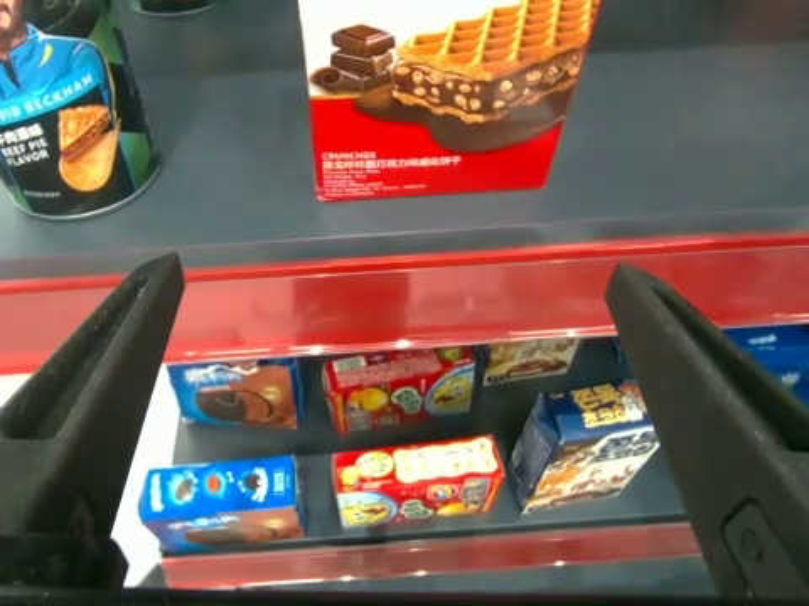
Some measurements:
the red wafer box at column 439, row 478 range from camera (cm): 48.0
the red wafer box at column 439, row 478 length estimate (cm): 14.7
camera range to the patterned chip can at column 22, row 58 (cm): 18.7
